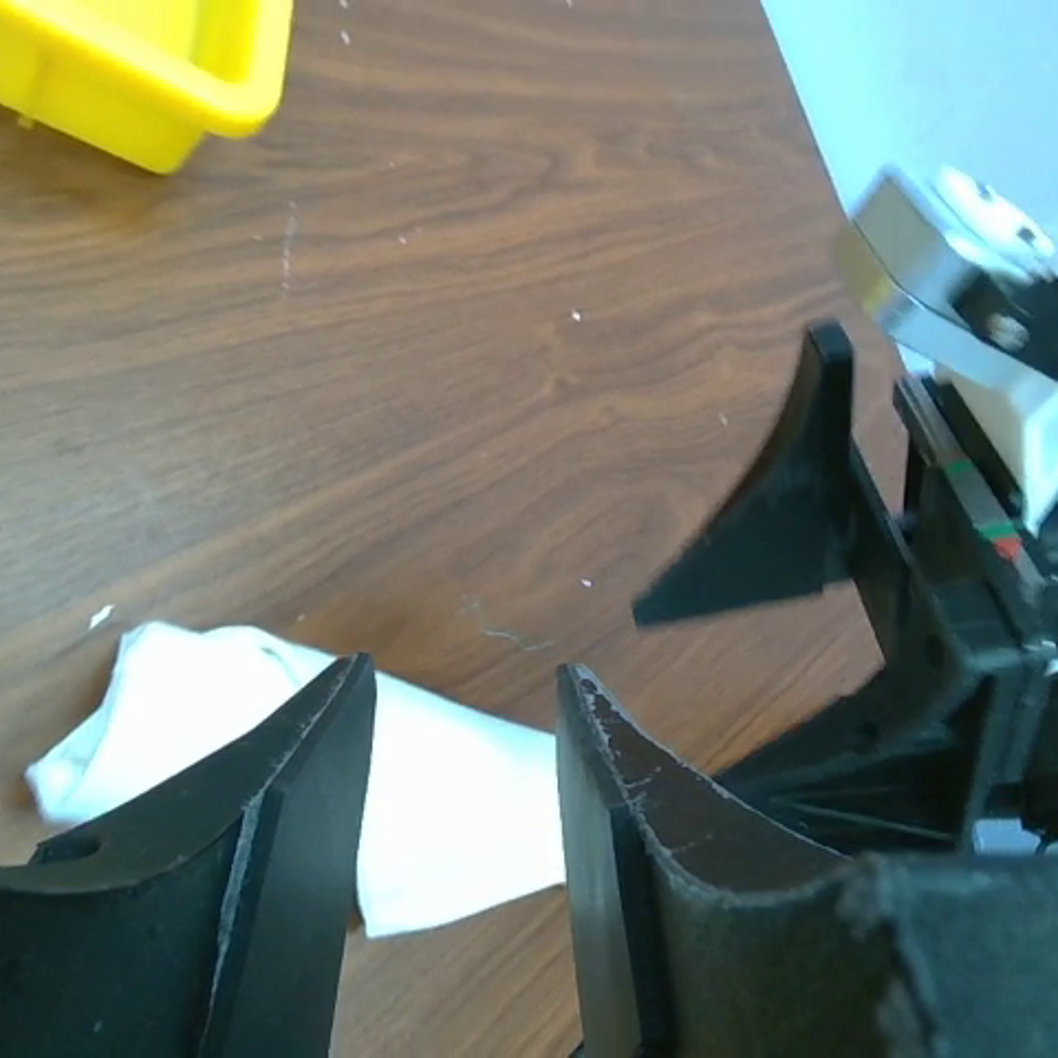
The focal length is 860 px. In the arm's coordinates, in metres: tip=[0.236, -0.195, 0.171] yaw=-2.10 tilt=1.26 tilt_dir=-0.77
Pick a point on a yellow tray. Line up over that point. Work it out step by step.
Yellow tray: at (135, 78)
Spot straight below the gripper: (171, 747)
Offset right in the image ≈ -0.055 m
Offset up in the image ≈ 0.182 m
Image right, in the arm's axes = (cos(yaw), sin(yaw)) = (cos(-2.10), sin(-2.10)) = (-0.505, -0.863)
Image up, in the arm's axes = (-sin(yaw), cos(yaw)) = (0.863, -0.505)
Move = offset right × image right + offset up × image up = -0.055 × (-0.505, -0.863) + 0.182 × (0.863, -0.505) = (0.185, -0.044) m
Target = tip + move = (0.236, -0.195) + (0.185, -0.044) = (0.421, -0.239) m
Length of the move = √(0.185² + (-0.044)²) = 0.190 m
Lined up before the move (within 0.02 m)? 0.190 ≥ 0.02, so no
